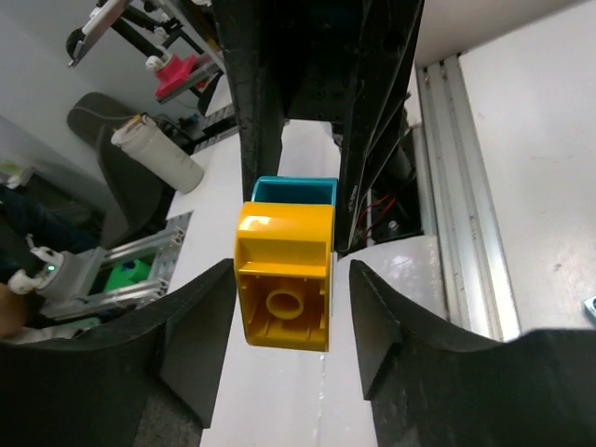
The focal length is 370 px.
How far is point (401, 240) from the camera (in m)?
0.47
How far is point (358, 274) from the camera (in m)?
0.12
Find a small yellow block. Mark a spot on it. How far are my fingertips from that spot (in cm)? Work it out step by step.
Where the fingertips would meet: at (291, 267), depth: about 14.9 cm
Small yellow block: at (282, 256), depth: about 11.9 cm
Ahead = object depth - fingertip depth = 11.9 - 14.9 = -3.0 cm
Right of the fingertips: about -0.2 cm
Down from the fingertips: about -0.8 cm
Straight-line distance = sqrt(ahead^2 + right^2 + down^2) = sqrt((-3.0)^2 + (-0.2)^2 + (-0.8)^2) = 3.1 cm
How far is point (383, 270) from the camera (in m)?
0.46
